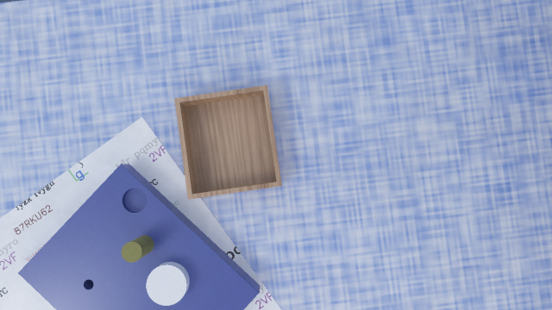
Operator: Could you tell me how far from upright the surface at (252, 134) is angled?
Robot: 90°.
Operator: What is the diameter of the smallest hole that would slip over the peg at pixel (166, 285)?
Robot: 0.04 m.
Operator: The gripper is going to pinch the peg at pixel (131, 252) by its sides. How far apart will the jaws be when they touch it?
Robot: 0.02 m.
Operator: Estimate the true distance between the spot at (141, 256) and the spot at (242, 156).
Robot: 0.15 m.
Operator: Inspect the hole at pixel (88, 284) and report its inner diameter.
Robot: 0.01 m.
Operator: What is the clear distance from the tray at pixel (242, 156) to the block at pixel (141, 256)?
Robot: 0.02 m.
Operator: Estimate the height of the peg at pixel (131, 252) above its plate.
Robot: 0.04 m.
